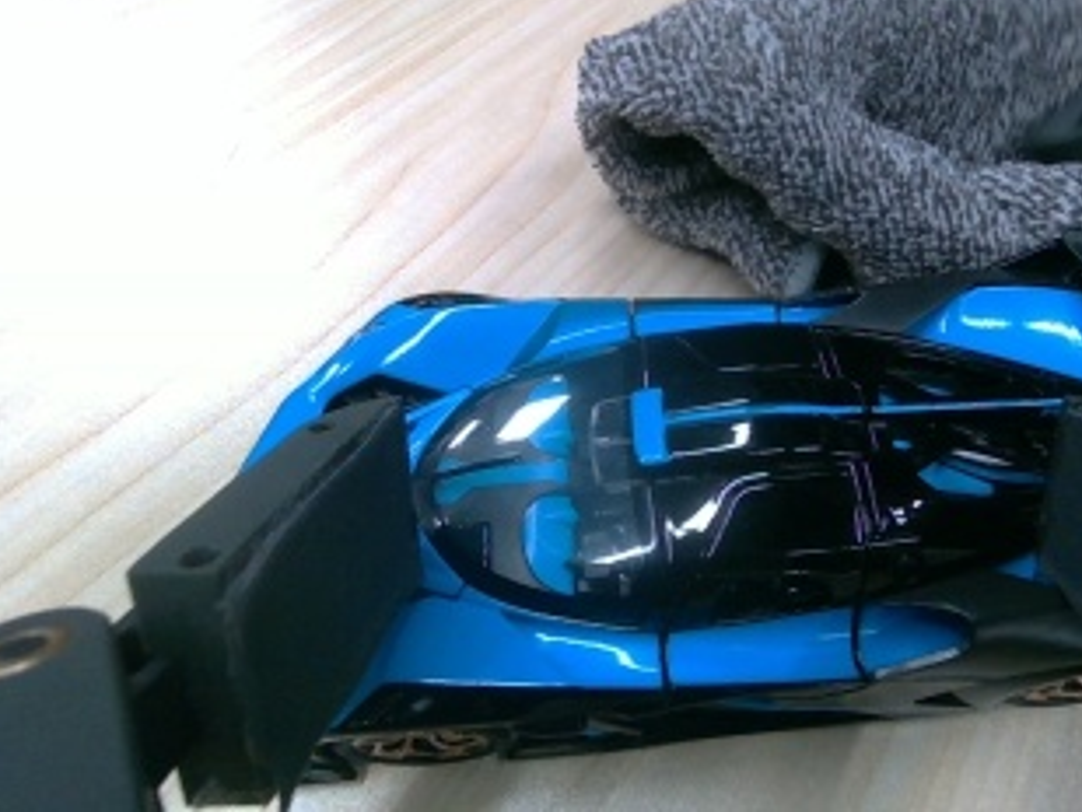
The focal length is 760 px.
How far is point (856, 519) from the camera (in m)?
0.097
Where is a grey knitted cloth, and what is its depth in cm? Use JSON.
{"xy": [807, 113], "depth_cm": 13.2}
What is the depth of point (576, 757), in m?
0.107
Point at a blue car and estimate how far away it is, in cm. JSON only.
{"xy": [730, 481], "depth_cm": 9.7}
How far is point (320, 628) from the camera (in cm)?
7.0
